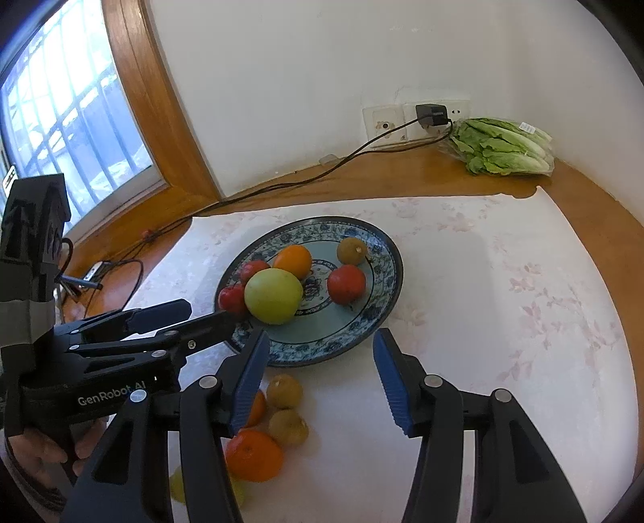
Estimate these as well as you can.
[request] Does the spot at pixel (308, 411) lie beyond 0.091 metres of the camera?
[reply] yep
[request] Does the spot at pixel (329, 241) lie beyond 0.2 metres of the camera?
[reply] yep
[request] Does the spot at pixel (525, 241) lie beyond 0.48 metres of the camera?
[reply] nope
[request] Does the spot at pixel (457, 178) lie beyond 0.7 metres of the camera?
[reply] nope
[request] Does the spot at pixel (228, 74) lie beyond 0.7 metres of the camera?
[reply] nope
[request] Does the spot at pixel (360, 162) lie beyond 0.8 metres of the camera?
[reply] nope
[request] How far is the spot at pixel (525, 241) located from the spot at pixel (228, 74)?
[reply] They're about 0.528 metres apart.
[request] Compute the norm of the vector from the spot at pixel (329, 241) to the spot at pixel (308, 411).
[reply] Approximately 0.172 metres.
